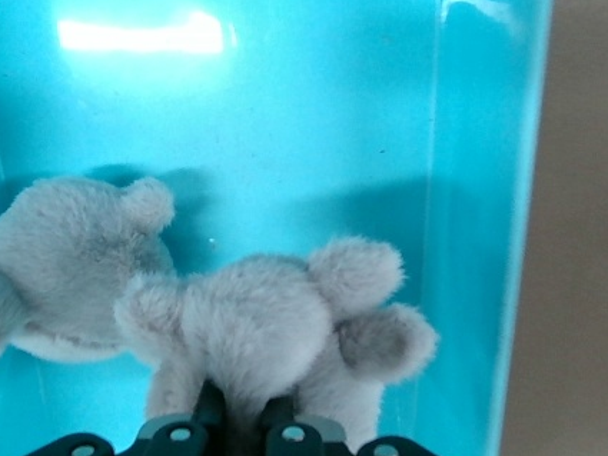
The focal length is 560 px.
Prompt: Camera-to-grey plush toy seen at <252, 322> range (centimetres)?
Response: ~14.7cm.

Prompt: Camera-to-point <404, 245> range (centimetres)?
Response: ~28.9cm.

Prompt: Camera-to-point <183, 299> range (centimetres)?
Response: ~15.9cm.

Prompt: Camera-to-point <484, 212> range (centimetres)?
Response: ~20.6cm.

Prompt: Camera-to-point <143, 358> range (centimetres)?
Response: ~17.0cm.

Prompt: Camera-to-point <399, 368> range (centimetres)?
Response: ~16.0cm.

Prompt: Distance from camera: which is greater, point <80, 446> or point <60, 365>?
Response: Point <60, 365>.

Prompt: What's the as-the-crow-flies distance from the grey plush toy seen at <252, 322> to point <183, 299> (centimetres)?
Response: ~2.4cm.

